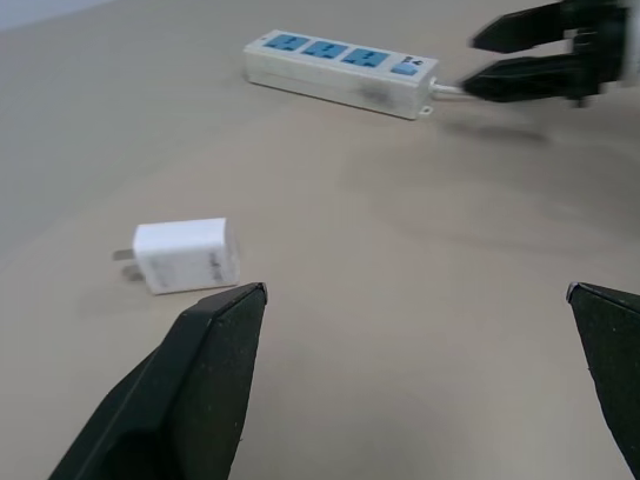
real length of the power strip (mm)?
=> 167 millimeters
Taking depth into account, what's the distance between the power strip at (x=373, y=79) and the white charger at (x=179, y=255) (mm)?
=> 229 millimeters
